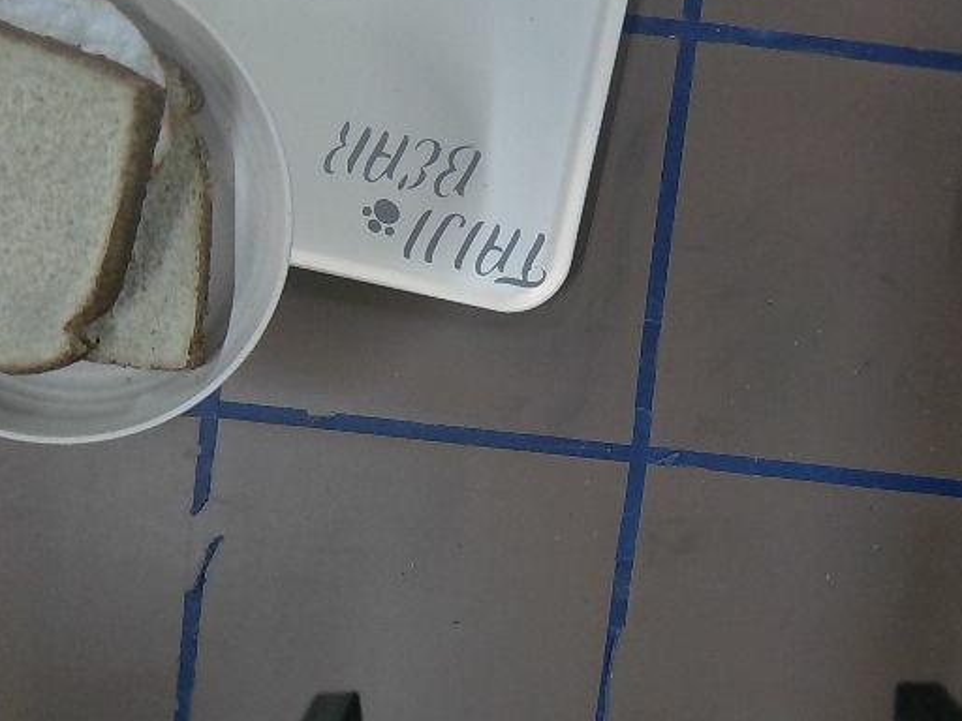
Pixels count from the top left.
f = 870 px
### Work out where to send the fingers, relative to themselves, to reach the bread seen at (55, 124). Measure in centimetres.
19.0 left, 13.5 up, 16.3 forward

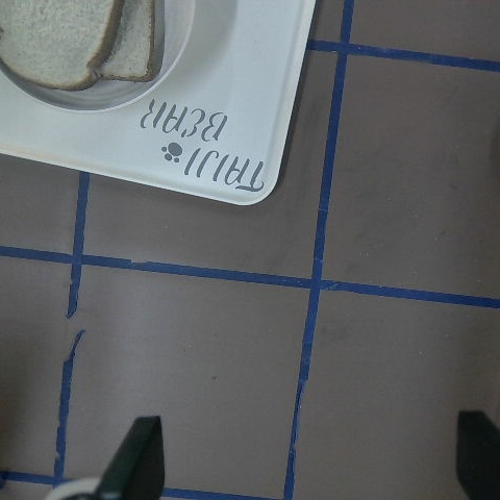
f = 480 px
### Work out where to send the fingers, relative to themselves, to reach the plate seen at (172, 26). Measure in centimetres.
11.0 left, 24.1 up, 34.5 forward

